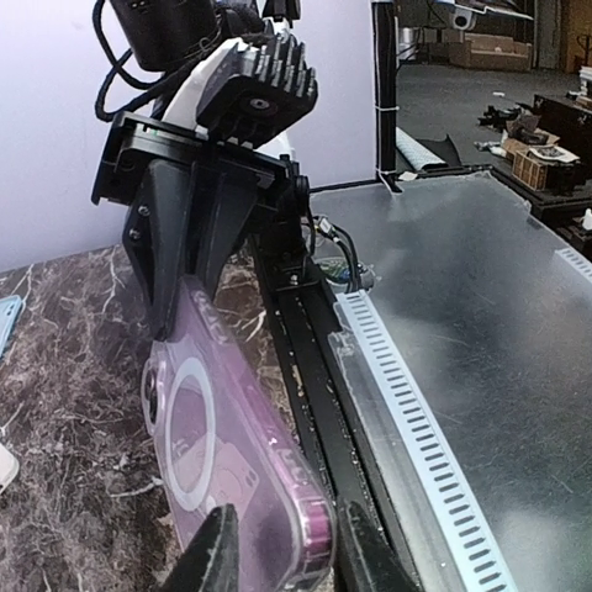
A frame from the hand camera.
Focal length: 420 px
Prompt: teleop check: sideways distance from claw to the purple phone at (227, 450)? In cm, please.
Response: Left 1.7 cm

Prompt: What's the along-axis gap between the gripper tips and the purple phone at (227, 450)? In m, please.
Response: About 0.025 m

